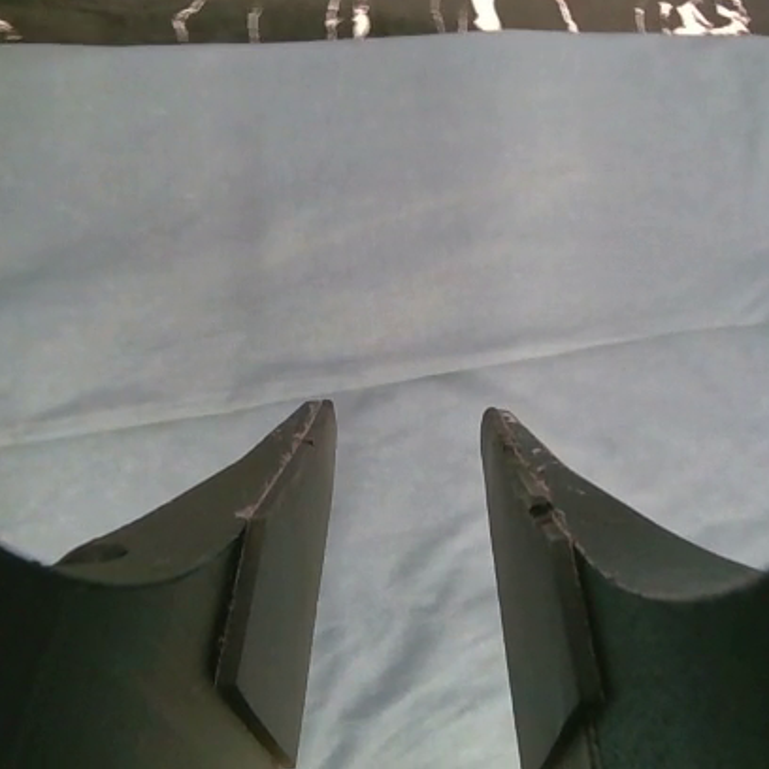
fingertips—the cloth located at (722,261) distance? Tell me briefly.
It's 23.5 centimetres.
